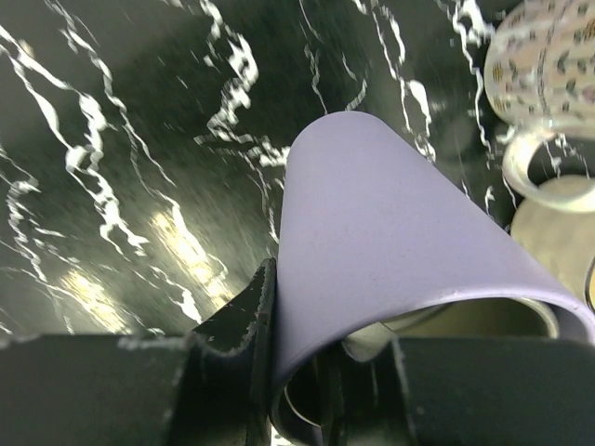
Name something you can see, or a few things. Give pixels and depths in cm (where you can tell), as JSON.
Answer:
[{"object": "clear cup", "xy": [548, 172]}, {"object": "cream cup", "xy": [548, 232], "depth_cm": 26.2}, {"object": "lavender cup", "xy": [390, 242], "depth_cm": 8.7}, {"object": "patterned cup", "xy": [548, 65], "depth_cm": 19.1}]

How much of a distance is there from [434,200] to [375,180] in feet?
0.064

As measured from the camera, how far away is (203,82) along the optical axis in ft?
0.795

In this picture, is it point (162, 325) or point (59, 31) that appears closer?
point (59, 31)

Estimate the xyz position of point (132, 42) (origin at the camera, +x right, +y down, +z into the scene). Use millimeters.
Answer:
(-108, -118, 230)

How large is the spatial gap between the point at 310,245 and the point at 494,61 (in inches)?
8.43

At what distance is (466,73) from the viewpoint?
0.843 ft

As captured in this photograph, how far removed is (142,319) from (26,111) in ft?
0.568

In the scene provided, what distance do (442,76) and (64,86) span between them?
0.839 ft

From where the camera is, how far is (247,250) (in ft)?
0.947

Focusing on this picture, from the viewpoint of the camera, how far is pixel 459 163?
0.921 feet

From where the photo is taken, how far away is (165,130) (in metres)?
0.251

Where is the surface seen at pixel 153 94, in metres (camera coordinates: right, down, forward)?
(-0.099, -0.089, 0.242)

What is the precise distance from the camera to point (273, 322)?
9.8 cm

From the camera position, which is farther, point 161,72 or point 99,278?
point 99,278

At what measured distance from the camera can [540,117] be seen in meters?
0.216

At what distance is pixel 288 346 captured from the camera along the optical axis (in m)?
0.084

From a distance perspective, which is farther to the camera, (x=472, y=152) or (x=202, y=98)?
(x=472, y=152)
